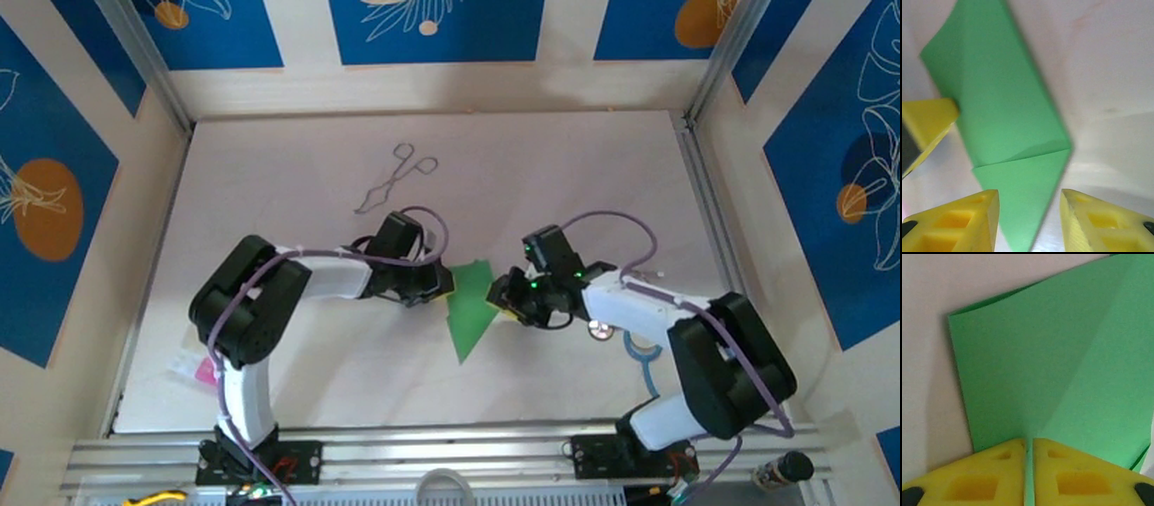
To center the paper at 1070,364 on the tool axis, the gripper moves 1.4 cm right and 2.1 cm up.
The distance from the camera to the paper at 1070,364 is 10.0 cm.
